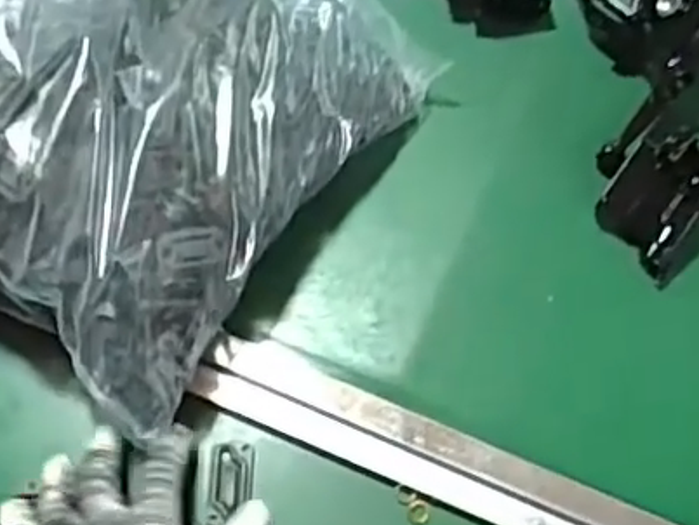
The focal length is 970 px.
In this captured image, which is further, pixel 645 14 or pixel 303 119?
pixel 645 14

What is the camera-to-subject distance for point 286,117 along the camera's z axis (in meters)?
0.547

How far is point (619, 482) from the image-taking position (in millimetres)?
553

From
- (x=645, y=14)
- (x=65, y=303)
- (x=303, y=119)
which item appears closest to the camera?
(x=65, y=303)

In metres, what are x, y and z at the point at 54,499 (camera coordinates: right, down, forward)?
(-0.151, 0.122, 0.491)

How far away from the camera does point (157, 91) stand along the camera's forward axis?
52.7cm

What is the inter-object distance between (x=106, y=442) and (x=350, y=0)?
30.8cm

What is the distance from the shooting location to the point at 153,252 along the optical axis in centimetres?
51.5

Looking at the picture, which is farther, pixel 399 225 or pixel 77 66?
pixel 399 225

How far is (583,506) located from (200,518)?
8.24 inches

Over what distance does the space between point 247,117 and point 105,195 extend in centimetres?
9.0

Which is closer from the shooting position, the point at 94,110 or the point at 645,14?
the point at 94,110

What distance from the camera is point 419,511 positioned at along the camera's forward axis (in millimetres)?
524

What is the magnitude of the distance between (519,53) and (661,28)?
92 mm

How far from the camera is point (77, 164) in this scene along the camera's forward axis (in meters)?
0.503

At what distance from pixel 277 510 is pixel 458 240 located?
0.196 metres

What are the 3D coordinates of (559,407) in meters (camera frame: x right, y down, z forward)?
(0.124, 0.086, 0.569)

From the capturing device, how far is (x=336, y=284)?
0.585 meters

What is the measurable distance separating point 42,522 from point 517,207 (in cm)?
33.0

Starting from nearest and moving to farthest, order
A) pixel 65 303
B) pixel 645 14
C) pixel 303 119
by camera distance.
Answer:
pixel 65 303 → pixel 303 119 → pixel 645 14

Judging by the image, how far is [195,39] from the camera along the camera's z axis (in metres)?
0.543

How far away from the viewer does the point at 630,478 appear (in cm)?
55.3

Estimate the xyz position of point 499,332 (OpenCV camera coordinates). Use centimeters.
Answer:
(8.9, 4.2, 57.5)
